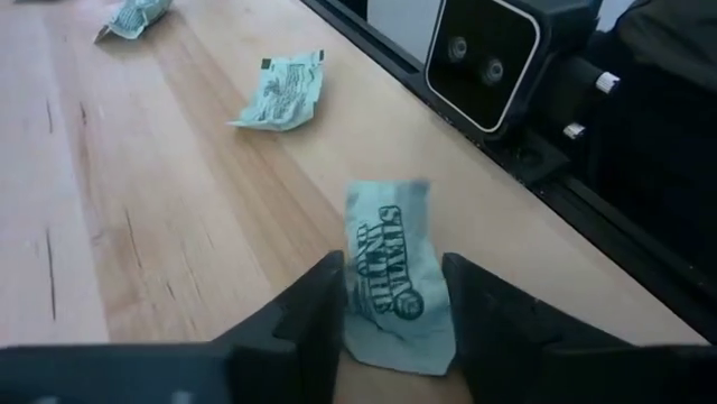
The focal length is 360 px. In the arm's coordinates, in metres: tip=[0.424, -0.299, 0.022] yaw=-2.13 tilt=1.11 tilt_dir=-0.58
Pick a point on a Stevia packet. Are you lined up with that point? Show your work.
Stevia packet: at (389, 275)
Spot straight below the gripper: (395, 268)
Gap right in the picture ≈ -0.003 m
Gap up in the picture ≈ -0.009 m
Picture right, in the arm's axes = (cos(yaw), sin(yaw)) = (cos(-2.13), sin(-2.13)) = (-0.531, -0.848)
Picture up, in the arm's axes = (-sin(yaw), cos(yaw)) = (0.848, -0.531)
Move = gap right · picture right + gap up · picture up = -0.003 · (-0.531, -0.848) + (-0.009) · (0.848, -0.531) = (-0.006, 0.007) m
New position = tip + move = (0.424, -0.299) + (-0.006, 0.007) = (0.418, -0.292) m
Distance to move = √((-0.006)² + 0.007²) = 0.009 m
Lined up (within 0.02 m)? 0.009 < 0.02, so yes
